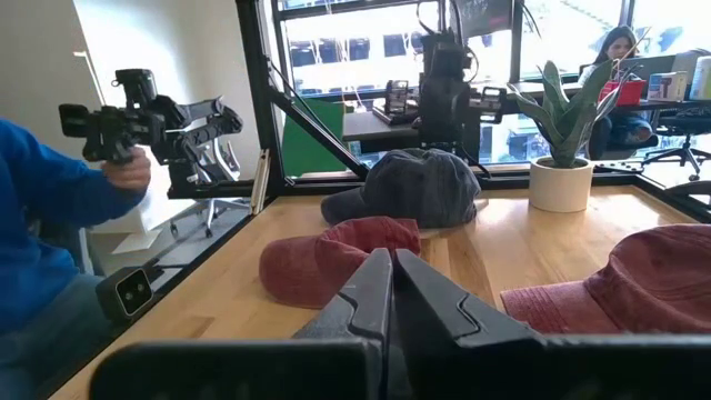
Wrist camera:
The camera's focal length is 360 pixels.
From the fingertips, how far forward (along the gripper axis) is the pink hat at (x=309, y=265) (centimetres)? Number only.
25.8

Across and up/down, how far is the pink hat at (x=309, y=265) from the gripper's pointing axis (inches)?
left 2.8, down 6.0

